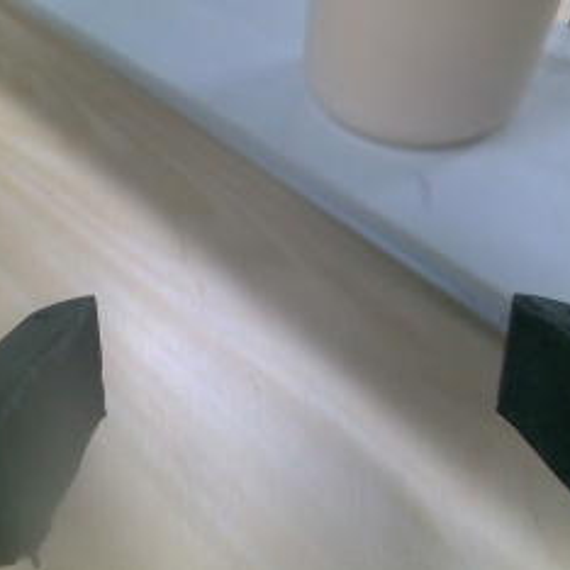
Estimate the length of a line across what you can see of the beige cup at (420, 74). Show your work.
Physical size ≈ 8.0 cm
Endpoints: (305, 74), (529, 74)
Apparent size = 529 − 305 = 224 px
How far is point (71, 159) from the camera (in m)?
0.217
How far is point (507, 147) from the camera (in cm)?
19.1
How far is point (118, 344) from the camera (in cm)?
16.7
